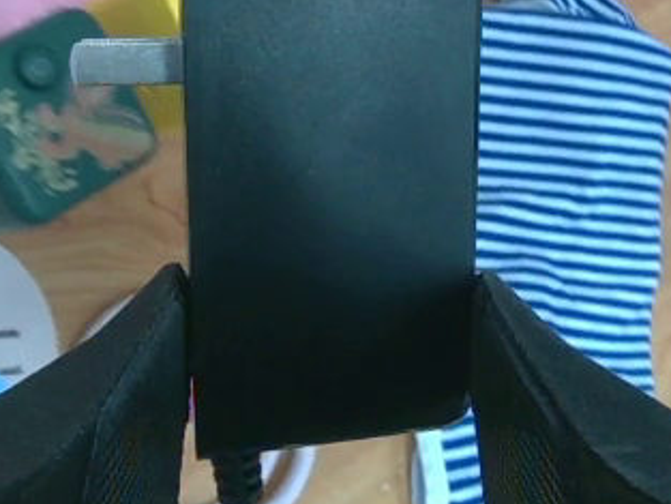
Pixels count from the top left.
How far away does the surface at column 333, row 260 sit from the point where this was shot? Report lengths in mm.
135mm
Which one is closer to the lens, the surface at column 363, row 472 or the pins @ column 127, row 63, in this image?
the pins @ column 127, row 63
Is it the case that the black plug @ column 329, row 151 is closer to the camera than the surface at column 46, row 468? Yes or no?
no
